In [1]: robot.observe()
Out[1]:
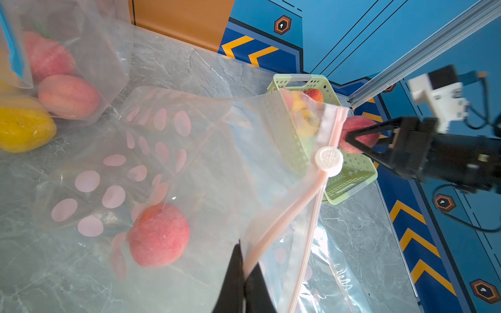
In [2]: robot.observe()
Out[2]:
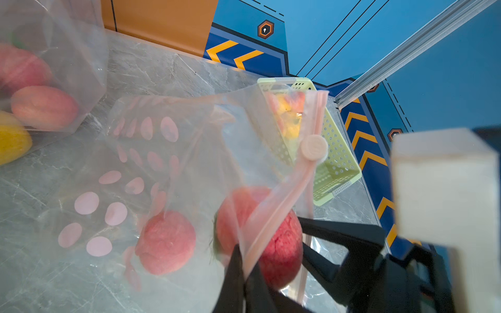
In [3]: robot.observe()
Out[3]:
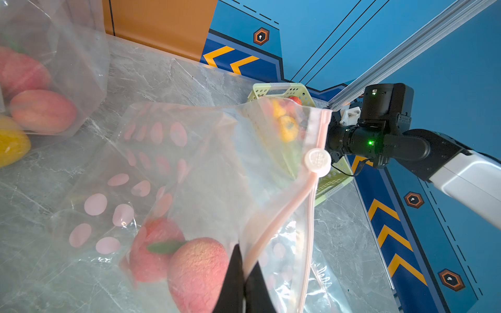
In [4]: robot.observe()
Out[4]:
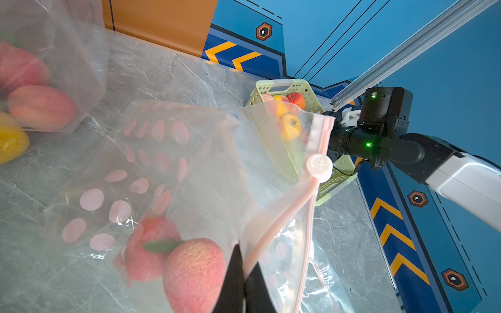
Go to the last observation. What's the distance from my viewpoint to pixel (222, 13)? 41.0 centimetres
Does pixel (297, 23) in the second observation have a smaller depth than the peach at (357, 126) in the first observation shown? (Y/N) N
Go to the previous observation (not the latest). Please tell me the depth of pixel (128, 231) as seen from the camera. 27.7 centimetres
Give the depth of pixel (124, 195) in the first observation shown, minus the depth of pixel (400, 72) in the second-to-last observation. -31.6 centimetres
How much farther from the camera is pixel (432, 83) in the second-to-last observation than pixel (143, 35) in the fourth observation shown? 9.2 centimetres
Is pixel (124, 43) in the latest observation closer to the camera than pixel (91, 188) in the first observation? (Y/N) N
